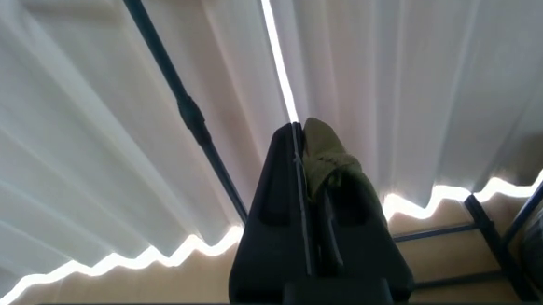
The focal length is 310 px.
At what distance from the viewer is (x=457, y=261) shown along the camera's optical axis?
102.5 centimetres

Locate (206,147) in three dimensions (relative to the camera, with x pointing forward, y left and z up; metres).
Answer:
(0.552, 0.116, 0.009)

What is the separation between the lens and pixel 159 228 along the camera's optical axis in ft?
3.805

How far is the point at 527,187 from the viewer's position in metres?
1.083

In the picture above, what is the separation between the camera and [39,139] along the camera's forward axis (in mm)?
758

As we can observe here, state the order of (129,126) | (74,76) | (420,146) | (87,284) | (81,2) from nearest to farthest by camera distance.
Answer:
(81,2) < (74,76) < (129,126) < (420,146) < (87,284)

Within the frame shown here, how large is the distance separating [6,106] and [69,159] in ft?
0.633

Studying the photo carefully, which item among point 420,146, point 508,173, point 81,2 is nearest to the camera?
point 81,2

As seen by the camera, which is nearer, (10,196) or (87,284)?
(10,196)

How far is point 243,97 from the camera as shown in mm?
754

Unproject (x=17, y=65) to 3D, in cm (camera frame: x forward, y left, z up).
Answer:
(62.4, 51.2, 17.5)

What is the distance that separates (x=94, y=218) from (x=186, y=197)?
13.37 inches

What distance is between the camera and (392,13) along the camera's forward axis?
0.601 m

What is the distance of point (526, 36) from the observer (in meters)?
0.667

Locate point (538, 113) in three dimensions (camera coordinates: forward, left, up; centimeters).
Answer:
(85.6, -76.9, 11.2)

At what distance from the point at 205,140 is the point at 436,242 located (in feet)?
3.103

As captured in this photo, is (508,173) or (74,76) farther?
(508,173)

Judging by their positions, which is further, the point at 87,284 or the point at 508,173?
the point at 87,284

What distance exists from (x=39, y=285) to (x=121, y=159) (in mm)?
939

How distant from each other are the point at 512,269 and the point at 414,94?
0.688m

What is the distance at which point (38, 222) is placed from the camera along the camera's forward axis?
1.048 m

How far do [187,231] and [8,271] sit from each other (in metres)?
0.776

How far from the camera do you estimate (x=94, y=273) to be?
133.1 cm
